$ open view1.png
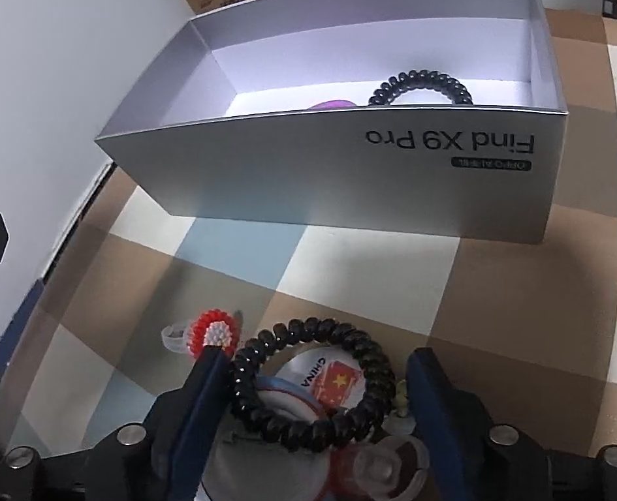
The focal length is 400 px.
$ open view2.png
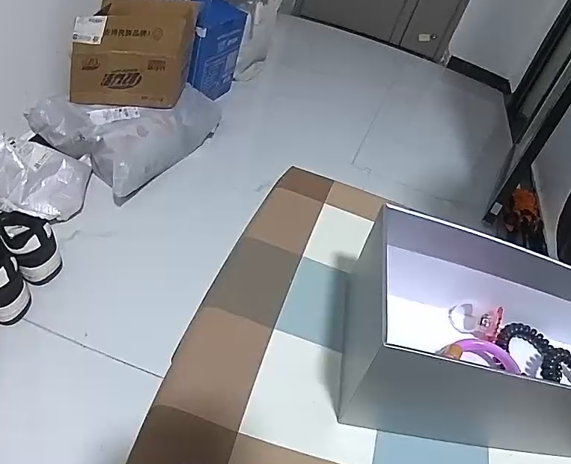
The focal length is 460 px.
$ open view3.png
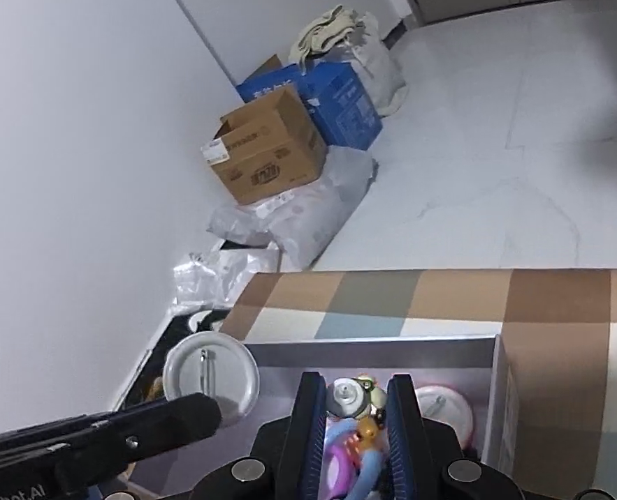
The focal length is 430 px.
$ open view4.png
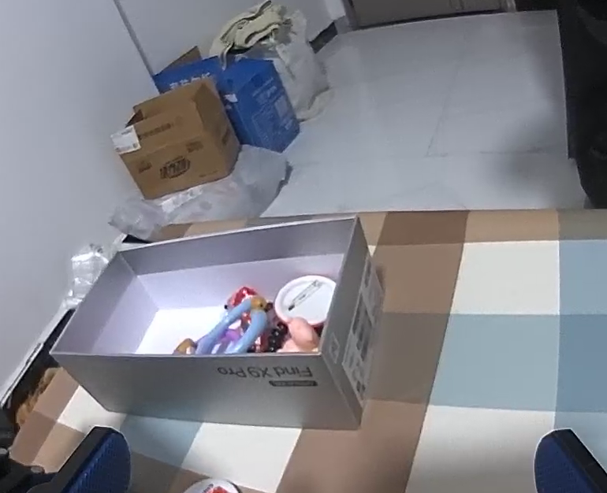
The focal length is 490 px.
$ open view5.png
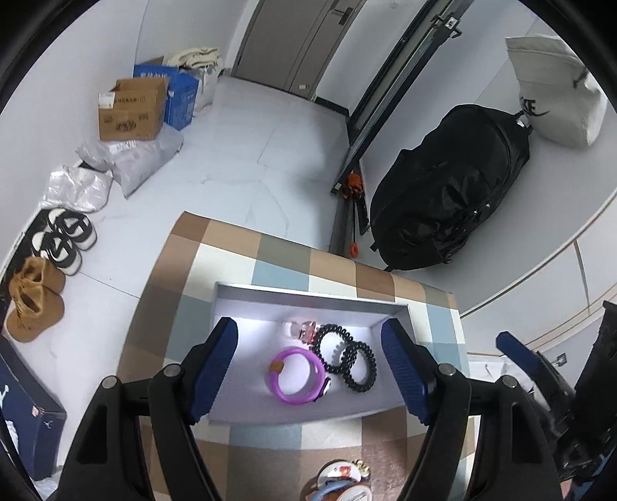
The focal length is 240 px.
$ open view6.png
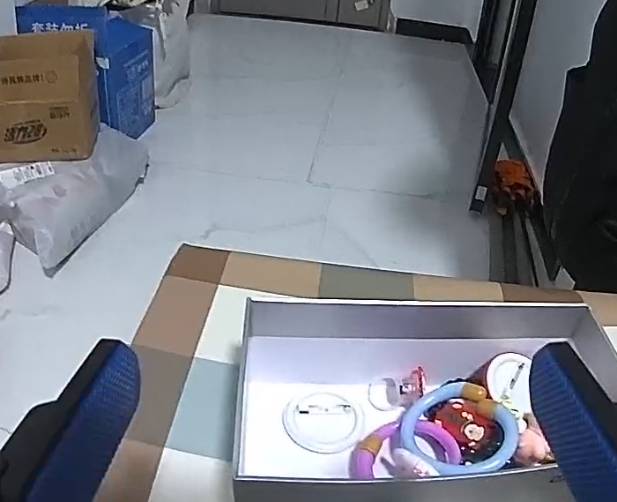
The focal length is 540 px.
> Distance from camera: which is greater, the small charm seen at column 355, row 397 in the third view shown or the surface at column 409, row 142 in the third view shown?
The surface at column 409, row 142 in the third view shown
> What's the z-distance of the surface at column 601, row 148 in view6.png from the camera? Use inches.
20.5 in
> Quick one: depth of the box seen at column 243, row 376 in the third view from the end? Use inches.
8.6 in
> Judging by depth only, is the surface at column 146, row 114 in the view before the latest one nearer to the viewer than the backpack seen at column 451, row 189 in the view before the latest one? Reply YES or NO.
NO
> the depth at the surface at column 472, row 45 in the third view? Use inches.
65.1 in
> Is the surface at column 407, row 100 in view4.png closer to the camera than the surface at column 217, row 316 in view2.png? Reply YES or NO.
NO
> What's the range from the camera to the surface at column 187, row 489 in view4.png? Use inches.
9.1 in
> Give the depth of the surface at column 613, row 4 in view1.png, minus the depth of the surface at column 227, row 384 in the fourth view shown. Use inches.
15.4 in
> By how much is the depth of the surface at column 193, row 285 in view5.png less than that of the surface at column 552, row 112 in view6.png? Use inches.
35.9 in
